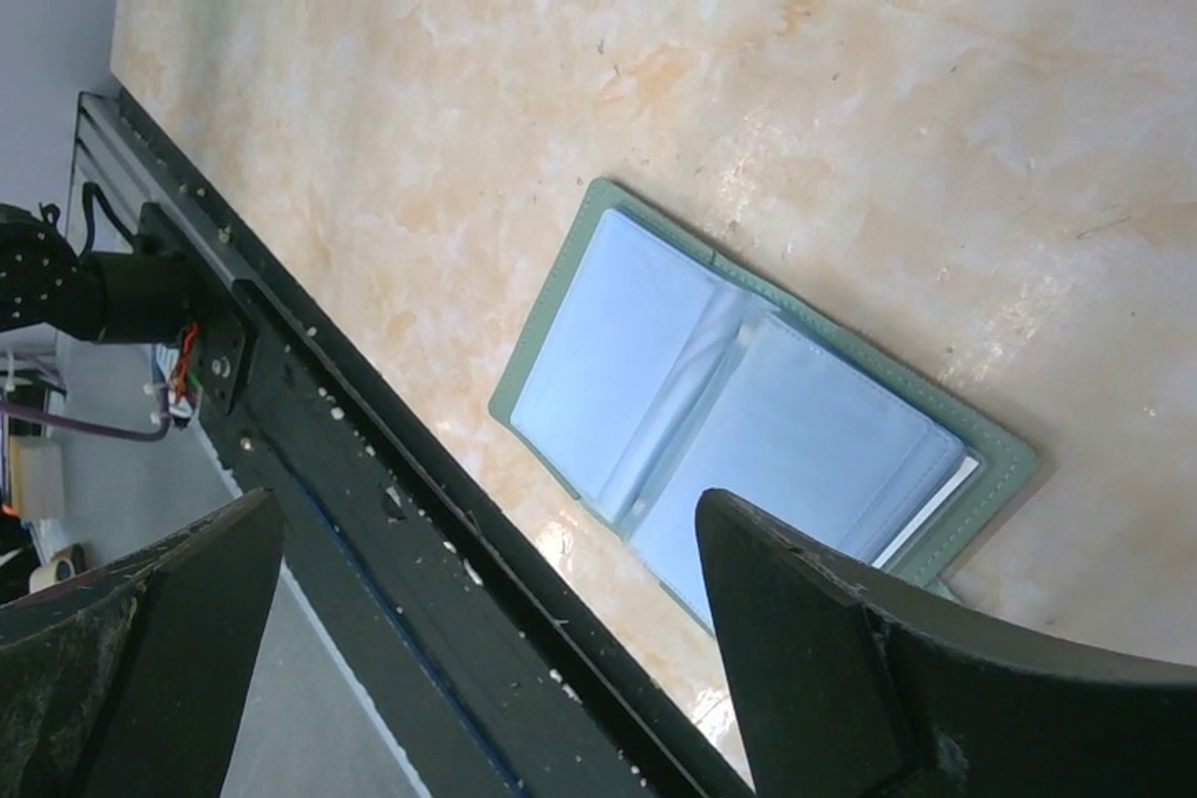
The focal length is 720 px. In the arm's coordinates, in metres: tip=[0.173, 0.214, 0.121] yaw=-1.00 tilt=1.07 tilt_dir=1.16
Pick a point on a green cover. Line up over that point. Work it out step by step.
Green cover: at (998, 449)
Going straight down, the gripper lands at: (726, 460)
Offset right in the image: about 0.071 m
Offset up in the image: about 0.008 m
Image right, in the arm's axes = (cos(yaw), sin(yaw)) = (cos(-1.00), sin(-1.00)) = (0.540, -0.841)
Image up, in the arm's axes = (-sin(yaw), cos(yaw)) = (0.841, 0.540)
Move = offset right * image right + offset up * image up = 0.071 * (0.540, -0.841) + 0.008 * (0.841, 0.540) = (0.045, -0.055) m
New position = tip + move = (0.173, 0.214) + (0.045, -0.055) = (0.218, 0.159) m
Length of the move = sqrt(0.045^2 + (-0.055)^2) = 0.071 m
Lined up to begin with (within 0.02 m)? 0.071 >= 0.02, so no
